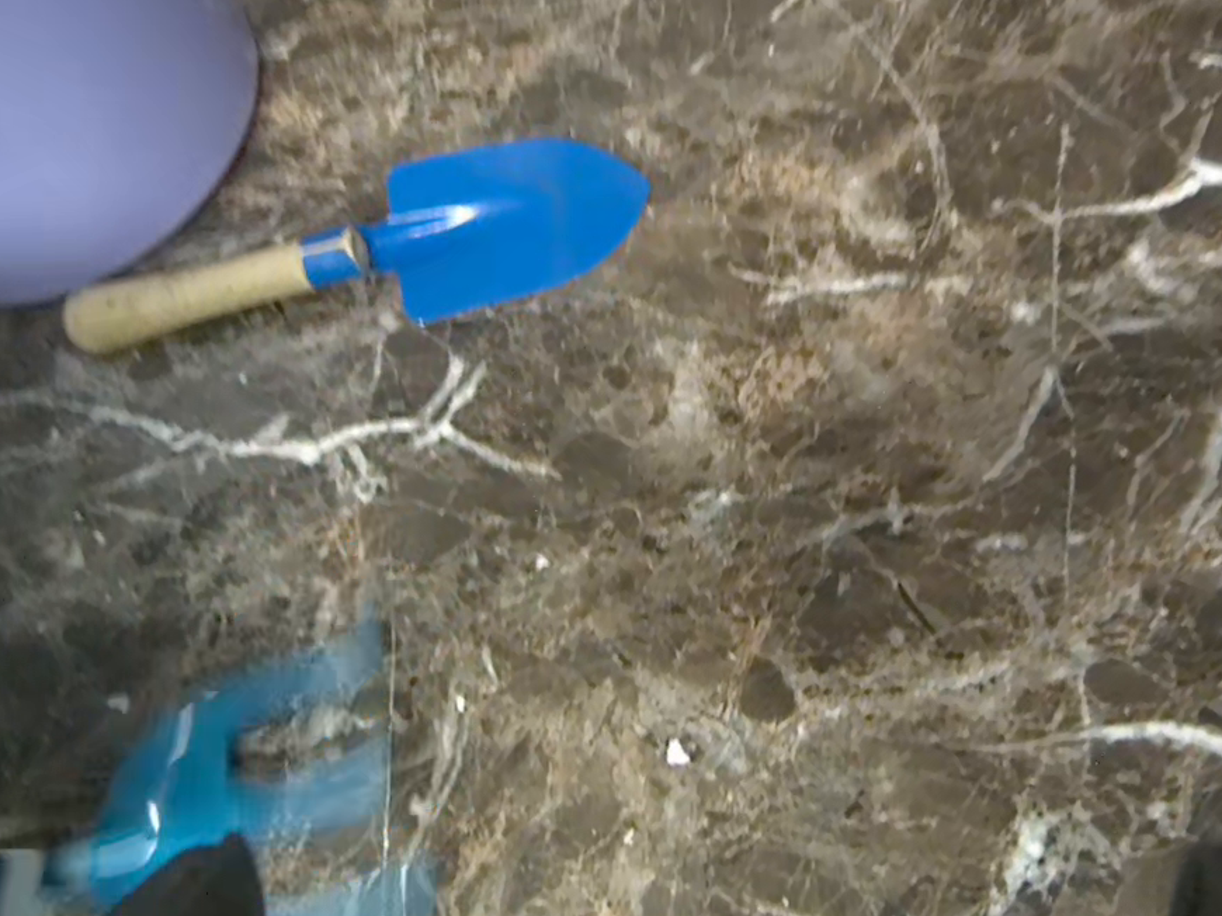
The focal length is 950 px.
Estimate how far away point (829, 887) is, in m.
0.25
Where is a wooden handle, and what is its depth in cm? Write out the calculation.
Location: (150, 305)
Edges: (65, 328), (305, 268)
Size in the image = √((305 - 65)² + (328 - 268)²) = 247 px
Real size ≈ 8.6 cm
Depth = focal length × real size / size in the image = 950 × 8.6 / 247 = 33.1 cm
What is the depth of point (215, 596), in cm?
30.8
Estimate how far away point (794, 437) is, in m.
0.31
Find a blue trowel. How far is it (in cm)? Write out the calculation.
Location: (507, 218)
Edges: (71, 337), (648, 181)
Size in the image = √((648 - 71)² + (337 - 181)²) = 598 px
Real size ≈ 21.2 cm
Depth = focal length × real size / size in the image = 950 × 21.2 / 598 = 33.7 cm
